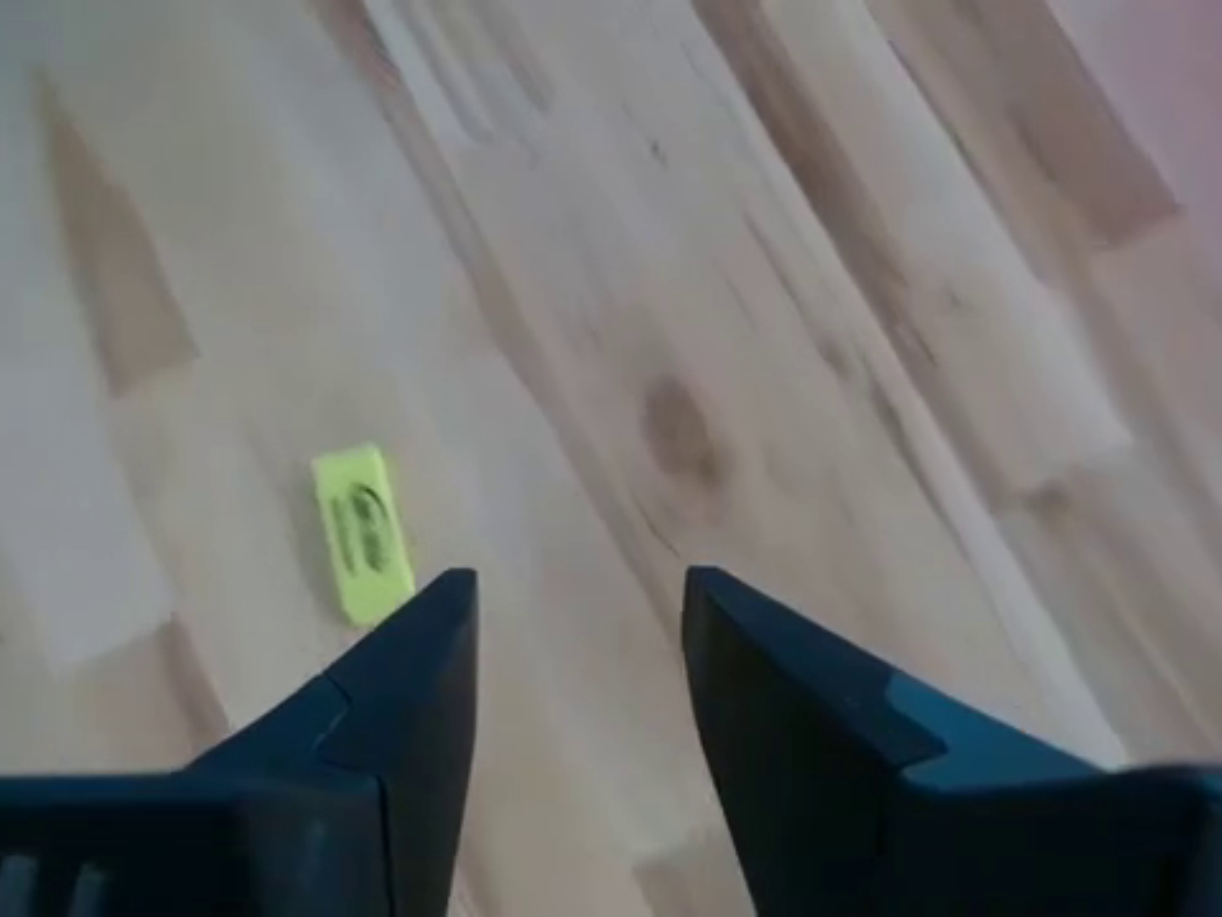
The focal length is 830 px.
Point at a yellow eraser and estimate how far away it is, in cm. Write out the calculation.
Pixel: (360, 533)
Endpoints: (327, 544), (401, 527)
Span in pixels = sqrt((401 - 327)^2 + (544 - 527)^2) = 76 px
Real span ≈ 2.2 cm
Depth = focal length * real span / span in pixels = 830 * 2.2 / 76 = 24.0 cm
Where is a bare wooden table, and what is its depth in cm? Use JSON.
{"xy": [828, 332], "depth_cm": 23.5}
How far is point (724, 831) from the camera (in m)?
0.223
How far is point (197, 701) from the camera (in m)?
0.241
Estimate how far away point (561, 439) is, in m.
0.239
